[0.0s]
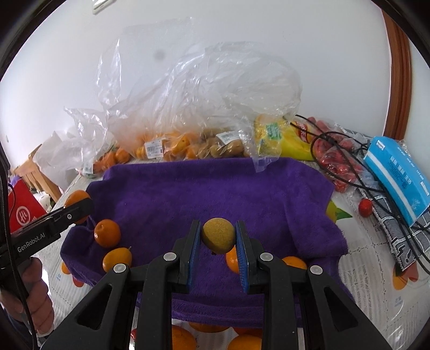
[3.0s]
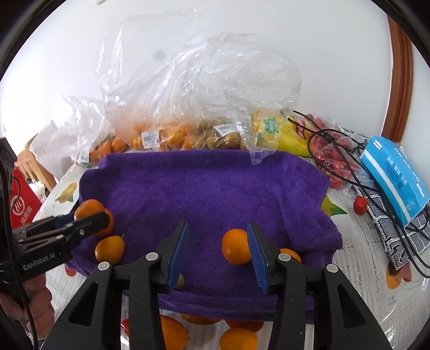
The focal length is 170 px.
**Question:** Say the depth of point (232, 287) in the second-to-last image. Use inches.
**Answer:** 5.5

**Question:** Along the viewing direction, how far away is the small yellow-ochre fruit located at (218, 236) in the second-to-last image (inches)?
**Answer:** 4.0

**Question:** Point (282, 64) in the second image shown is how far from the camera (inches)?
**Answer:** 4.7

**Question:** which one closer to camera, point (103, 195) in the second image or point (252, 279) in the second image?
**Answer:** point (252, 279) in the second image

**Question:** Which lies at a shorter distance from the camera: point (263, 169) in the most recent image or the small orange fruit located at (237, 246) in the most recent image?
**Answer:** small orange fruit located at (237, 246) in the most recent image

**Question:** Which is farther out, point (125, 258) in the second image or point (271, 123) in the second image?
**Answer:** point (271, 123) in the second image

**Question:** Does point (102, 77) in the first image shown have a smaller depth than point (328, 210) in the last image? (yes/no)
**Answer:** Yes.

